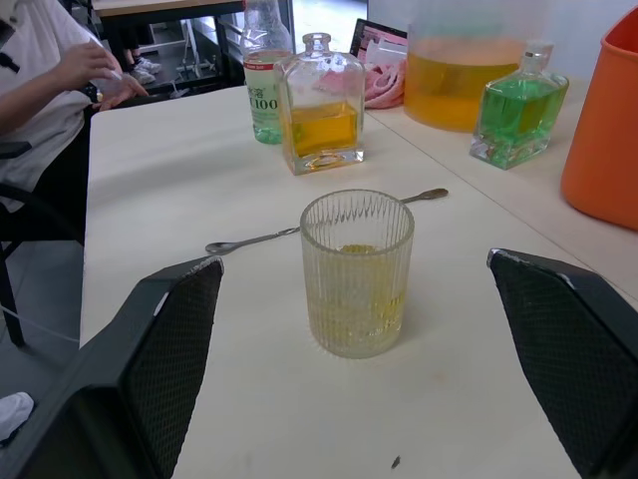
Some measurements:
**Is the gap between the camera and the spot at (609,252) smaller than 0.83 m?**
Yes.

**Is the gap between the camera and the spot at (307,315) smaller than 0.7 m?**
Yes.

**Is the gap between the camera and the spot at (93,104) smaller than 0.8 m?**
No.

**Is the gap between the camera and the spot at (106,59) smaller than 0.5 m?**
No.

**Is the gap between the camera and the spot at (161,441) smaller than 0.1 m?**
Yes.

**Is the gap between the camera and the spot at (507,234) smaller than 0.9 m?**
Yes.

